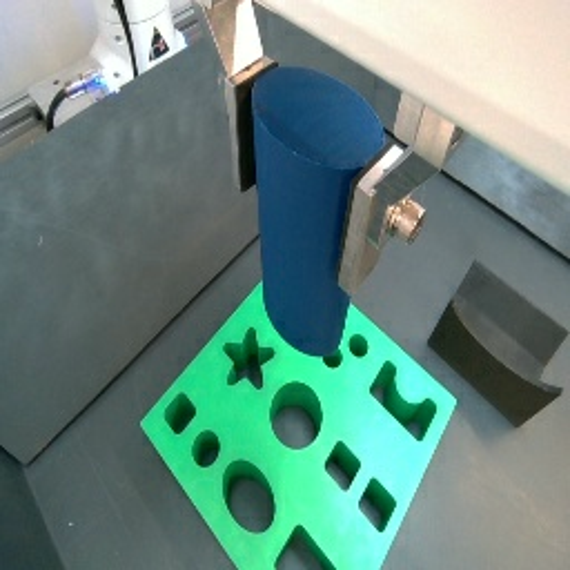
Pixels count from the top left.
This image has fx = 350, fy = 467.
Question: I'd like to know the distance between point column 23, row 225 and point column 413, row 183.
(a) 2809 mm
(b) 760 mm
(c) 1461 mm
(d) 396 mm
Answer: d

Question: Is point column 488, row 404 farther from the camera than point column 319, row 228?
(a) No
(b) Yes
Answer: b

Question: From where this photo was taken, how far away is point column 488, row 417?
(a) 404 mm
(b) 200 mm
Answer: a

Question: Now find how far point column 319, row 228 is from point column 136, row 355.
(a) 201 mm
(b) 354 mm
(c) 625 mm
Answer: b

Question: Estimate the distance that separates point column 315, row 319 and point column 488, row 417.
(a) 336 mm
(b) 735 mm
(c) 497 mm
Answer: a

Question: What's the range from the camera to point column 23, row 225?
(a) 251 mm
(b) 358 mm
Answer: b

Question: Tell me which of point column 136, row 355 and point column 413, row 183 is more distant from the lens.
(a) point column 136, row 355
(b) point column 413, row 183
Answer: a

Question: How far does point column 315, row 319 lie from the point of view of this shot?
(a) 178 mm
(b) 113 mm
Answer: a

